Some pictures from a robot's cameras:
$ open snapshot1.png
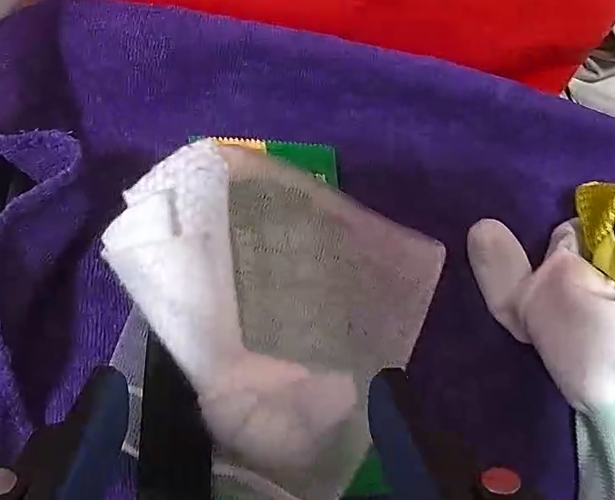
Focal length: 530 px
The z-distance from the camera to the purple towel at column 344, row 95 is 199 millimetres.
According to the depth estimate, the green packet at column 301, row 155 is 194 millimetres from the camera.
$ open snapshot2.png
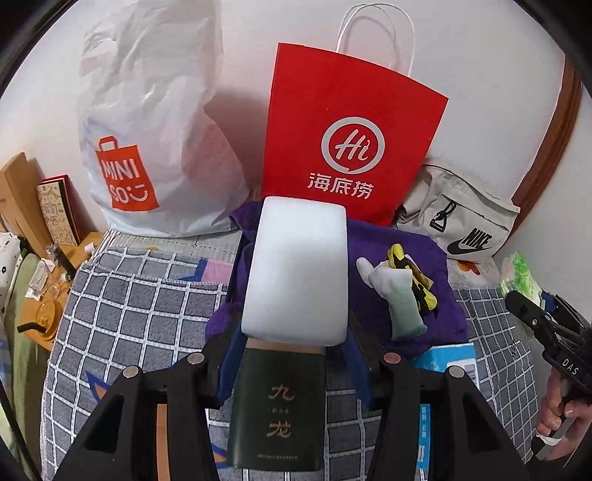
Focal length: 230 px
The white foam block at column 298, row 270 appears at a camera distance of 112 millimetres.
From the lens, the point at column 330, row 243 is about 120 millimetres away.
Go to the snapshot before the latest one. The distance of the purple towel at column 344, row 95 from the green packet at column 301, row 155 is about 31 millimetres.
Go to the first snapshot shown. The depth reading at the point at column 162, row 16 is 172 millimetres.
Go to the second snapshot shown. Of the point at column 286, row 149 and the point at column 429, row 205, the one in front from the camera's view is the point at column 286, row 149.
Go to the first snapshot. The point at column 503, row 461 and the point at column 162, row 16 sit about 202 millimetres from each other.
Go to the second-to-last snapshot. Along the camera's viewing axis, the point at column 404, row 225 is 200 millimetres out.
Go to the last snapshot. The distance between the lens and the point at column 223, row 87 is 284 millimetres.
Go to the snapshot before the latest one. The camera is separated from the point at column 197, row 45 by 177 millimetres.
